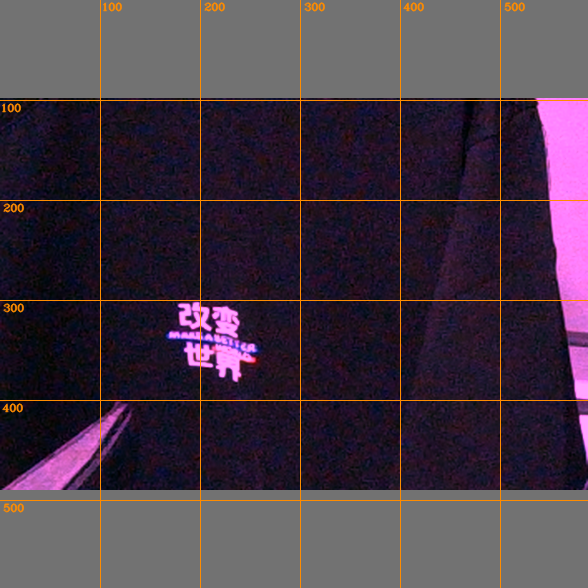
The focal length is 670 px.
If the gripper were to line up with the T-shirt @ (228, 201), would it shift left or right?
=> left
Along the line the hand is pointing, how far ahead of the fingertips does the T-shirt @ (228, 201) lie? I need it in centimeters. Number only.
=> 19.6
